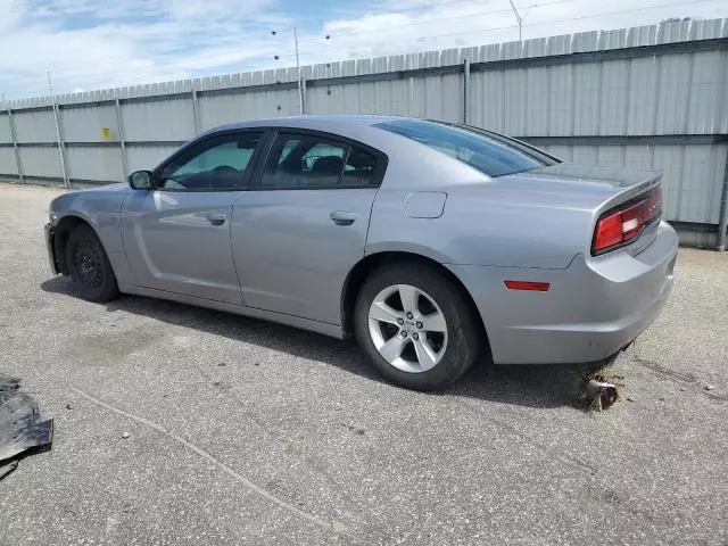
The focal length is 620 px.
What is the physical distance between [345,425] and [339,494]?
59cm

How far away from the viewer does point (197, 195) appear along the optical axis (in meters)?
4.38

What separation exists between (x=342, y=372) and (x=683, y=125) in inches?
226

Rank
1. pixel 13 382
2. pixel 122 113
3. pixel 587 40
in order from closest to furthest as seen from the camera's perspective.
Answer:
1. pixel 13 382
2. pixel 587 40
3. pixel 122 113

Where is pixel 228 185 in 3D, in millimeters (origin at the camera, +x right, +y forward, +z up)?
(-938, 4258, 601)

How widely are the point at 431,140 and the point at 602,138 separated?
16.4 feet

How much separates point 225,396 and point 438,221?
156cm

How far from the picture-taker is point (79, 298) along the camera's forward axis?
5.61 metres

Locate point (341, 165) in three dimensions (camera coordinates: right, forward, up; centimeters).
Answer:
(-14, 375, 65)

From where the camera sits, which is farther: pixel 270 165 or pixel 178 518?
pixel 270 165

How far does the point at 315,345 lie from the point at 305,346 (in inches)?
2.9

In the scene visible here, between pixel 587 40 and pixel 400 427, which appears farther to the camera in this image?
pixel 587 40

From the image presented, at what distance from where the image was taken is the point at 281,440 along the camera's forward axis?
3.02m

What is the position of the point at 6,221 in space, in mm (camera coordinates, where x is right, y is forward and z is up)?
(-6326, 10906, 915)

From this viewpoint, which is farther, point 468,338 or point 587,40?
point 587,40

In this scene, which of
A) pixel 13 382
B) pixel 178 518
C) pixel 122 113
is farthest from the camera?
pixel 122 113

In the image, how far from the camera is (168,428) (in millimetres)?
3170

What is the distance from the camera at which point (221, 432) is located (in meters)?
3.11

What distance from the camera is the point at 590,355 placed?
10.1 feet

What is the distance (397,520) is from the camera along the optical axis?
2414 mm

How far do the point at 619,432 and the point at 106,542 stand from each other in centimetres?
234

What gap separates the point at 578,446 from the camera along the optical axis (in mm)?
2902

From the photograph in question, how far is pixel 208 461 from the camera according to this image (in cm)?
285
